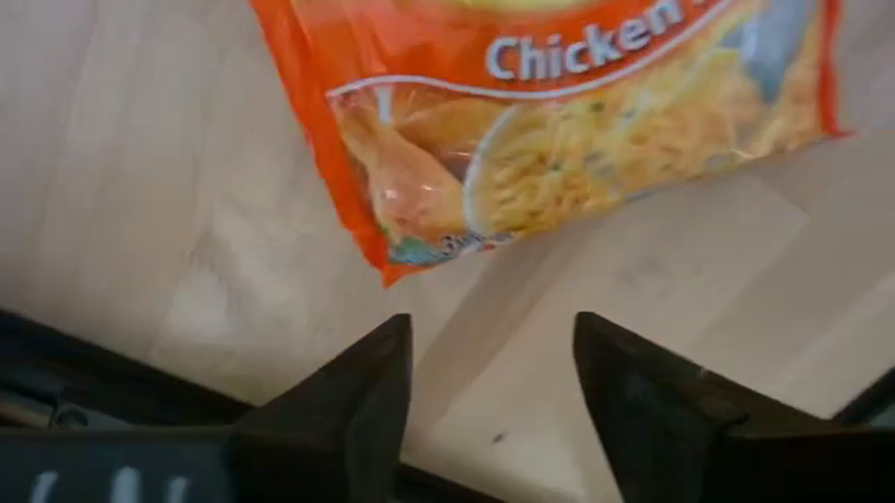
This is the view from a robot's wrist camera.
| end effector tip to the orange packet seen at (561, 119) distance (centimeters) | 5.5 |
